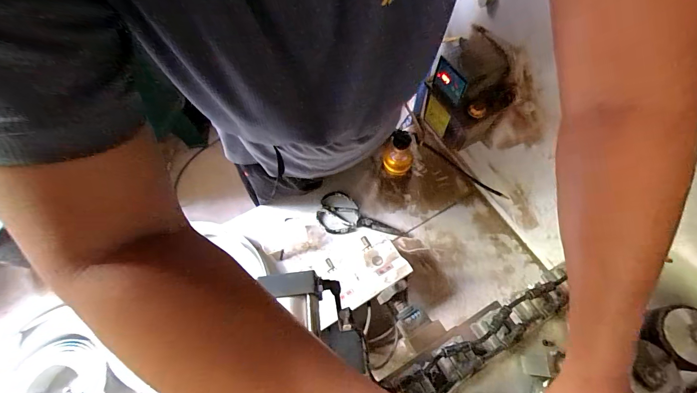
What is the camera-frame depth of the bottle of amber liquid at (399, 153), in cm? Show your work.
Edges: (398, 129), (398, 177)
Actual size parallel to the image plane ~ 12.5 cm
Apparent size = 177 - 129 = 48 px
Focal length ~ 320 px
Depth = focal length * actual size / apparent size = 320 * 12.5 / 48 = 83.3 cm
